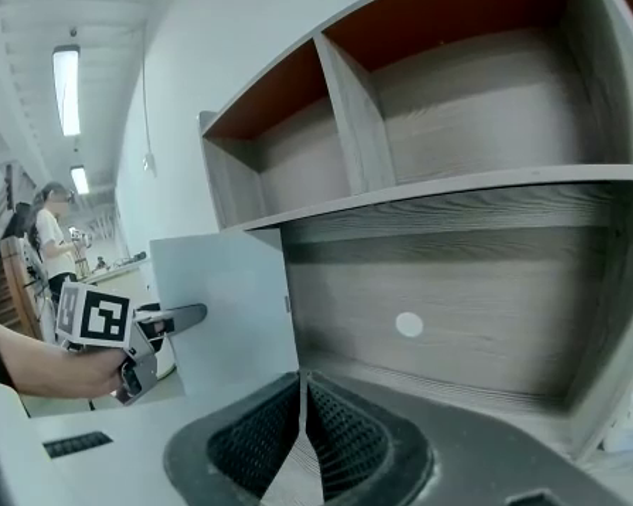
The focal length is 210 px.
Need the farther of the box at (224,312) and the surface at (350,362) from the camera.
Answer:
surface at (350,362)
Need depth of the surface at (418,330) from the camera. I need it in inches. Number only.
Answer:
13.8
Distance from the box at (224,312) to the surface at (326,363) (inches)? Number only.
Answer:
10.7
